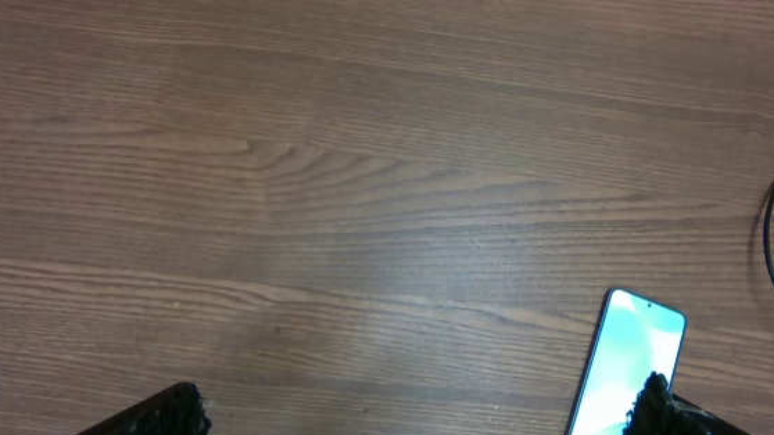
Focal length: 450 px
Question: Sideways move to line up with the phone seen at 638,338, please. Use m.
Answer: Centering the tool tip on the phone seen at 638,338 calls for a sideways translation of 0.189 m to the right.

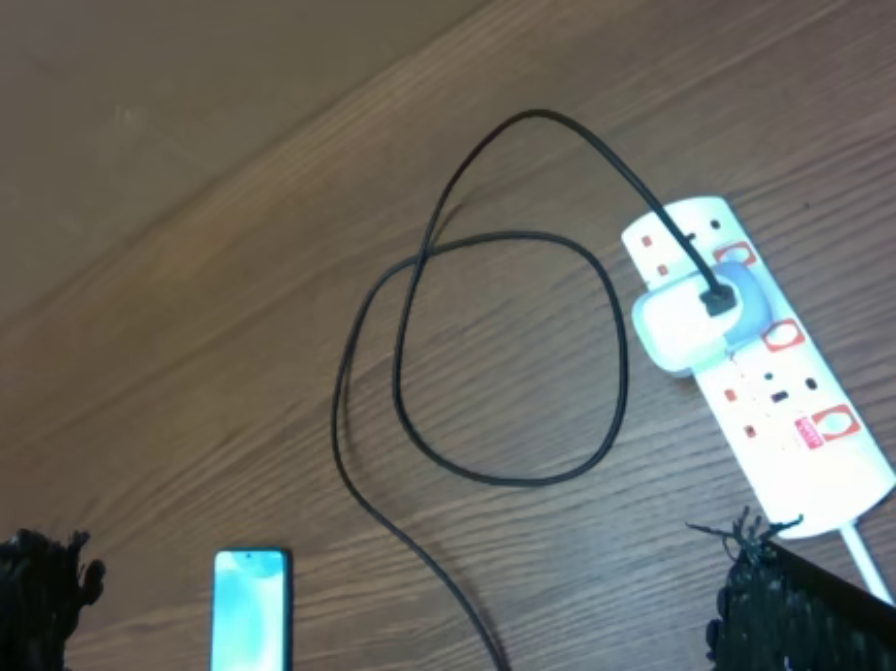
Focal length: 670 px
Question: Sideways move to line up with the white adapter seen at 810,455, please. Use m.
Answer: Centering the tool tip on the white adapter seen at 810,455 calls for a sideways translation of 0.215 m to the right.

